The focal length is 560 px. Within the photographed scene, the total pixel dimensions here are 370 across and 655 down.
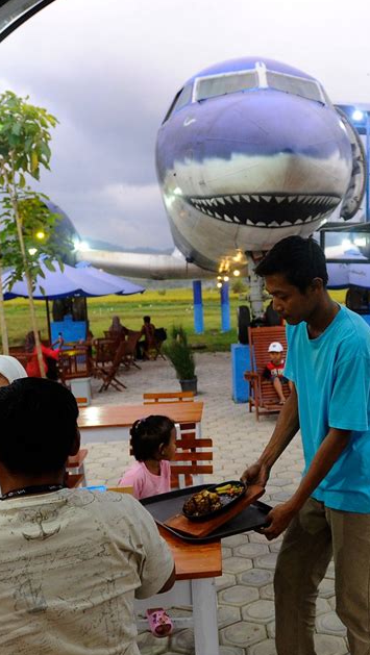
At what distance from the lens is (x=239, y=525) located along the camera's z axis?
2007 millimetres

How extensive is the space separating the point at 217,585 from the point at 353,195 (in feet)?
31.3

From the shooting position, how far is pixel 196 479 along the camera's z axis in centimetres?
480

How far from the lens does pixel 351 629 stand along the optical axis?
2.27m

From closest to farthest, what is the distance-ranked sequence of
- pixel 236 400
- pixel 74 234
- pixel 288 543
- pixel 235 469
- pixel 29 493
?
pixel 29 493 → pixel 288 543 → pixel 235 469 → pixel 236 400 → pixel 74 234

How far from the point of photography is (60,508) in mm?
1282

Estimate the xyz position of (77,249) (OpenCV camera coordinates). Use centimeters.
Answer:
(-365, -266, 1917)

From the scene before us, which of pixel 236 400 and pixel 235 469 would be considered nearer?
pixel 235 469

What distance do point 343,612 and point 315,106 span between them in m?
6.83

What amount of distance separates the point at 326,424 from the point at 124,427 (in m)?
2.44

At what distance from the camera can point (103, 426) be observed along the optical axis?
14.4 ft

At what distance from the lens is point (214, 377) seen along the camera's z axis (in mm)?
13815

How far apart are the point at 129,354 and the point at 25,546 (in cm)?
1530

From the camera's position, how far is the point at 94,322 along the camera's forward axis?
5056cm

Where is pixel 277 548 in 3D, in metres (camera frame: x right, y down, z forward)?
(0.68, 1.63, 4.12)

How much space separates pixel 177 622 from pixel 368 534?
1.54m

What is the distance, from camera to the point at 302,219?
7.52 meters

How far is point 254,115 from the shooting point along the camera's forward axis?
6.97m

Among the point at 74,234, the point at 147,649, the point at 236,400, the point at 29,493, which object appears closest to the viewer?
the point at 29,493

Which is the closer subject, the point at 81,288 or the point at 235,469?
the point at 235,469

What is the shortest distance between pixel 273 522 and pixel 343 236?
52.2 ft

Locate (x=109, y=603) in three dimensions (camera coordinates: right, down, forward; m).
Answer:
(-0.17, 0.64, 1.31)

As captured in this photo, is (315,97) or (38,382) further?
(315,97)
